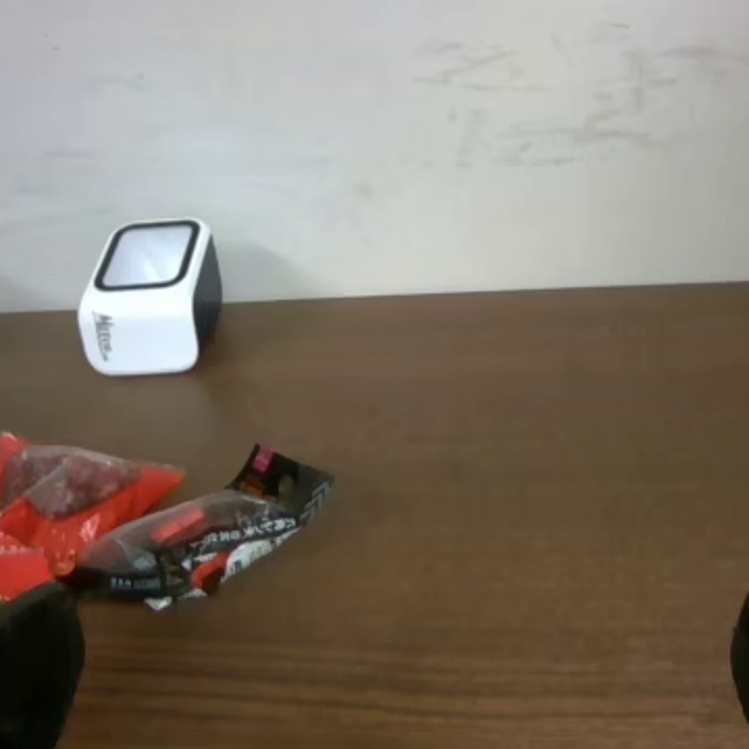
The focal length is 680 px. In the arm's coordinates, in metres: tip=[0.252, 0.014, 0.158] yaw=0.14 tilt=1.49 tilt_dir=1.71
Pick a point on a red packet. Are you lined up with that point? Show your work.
Red packet: pixel (15, 521)
Spot straight below the gripper: below the image
Gap right in the image ≈ -0.196 m
Gap up in the image ≈ 0.178 m
Image right, in the arm's axes = (cos(yaw), sin(yaw)) = (cos(0.14), sin(0.14)) = (0.990, 0.140)
Image up, in the arm's axes = (-sin(yaw), cos(yaw)) = (-0.140, 0.990)
Move = gap right × image right + gap up × image up = -0.196 × (0.990, 0.140) + 0.178 × (-0.140, 0.990) = (-0.219, 0.149) m
Goal = tip + move = (0.252, 0.014) + (-0.219, 0.149) = (0.033, 0.163) m
Distance to move = √((-0.219)² + 0.149²) = 0.265 m
Lined up (within 0.02 m)? 0.265 ≥ 0.02, so no
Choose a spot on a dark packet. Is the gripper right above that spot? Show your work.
Dark packet: pixel (202, 537)
Spot straight below the gripper: below the image
Gap right in the image ≈ -0.108 m
Gap up in the image ≈ 0.176 m
Image right, in the arm's axes = (cos(yaw), sin(yaw)) = (cos(0.14), sin(0.14)) = (0.990, 0.140)
Image up, in the arm's axes = (-sin(yaw), cos(yaw)) = (-0.140, 0.990)
Move = gap right × image right + gap up × image up = -0.108 × (0.990, 0.140) + 0.176 × (-0.140, 0.990) = (-0.132, 0.159) m
Goal = tip + move = (0.252, 0.014) + (-0.132, 0.159) = (0.120, 0.173) m
Distance to move = √((-0.132)² + 0.159²) = 0.207 m
Lined up (within 0.02 m)? 0.207 ≥ 0.02, so no
